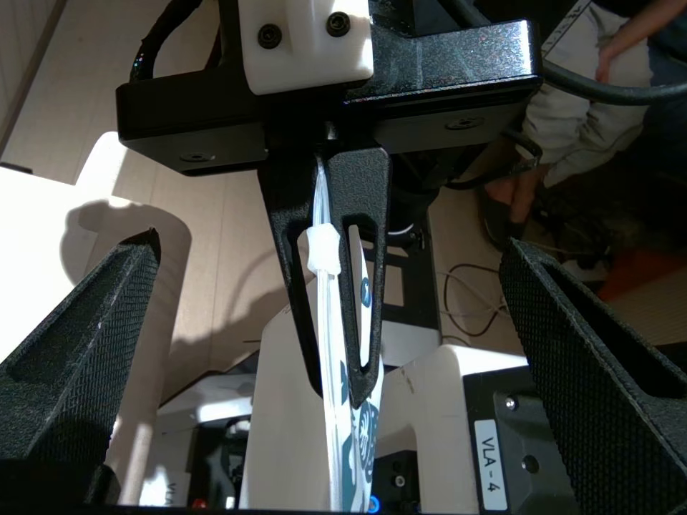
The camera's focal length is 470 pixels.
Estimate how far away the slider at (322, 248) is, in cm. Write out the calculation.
True span ≈ 1.4 cm
Endpoints: (322, 223), (323, 272)
Span in the image = √((323 − 322)² + (272 − 223)²) = 49 px
Depth = focal length × true span ÷ span in the image = 470 × 1.4 ÷ 49 = 13.4 cm
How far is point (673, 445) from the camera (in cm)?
6.5
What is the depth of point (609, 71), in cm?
132.9
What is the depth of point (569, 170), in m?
1.519
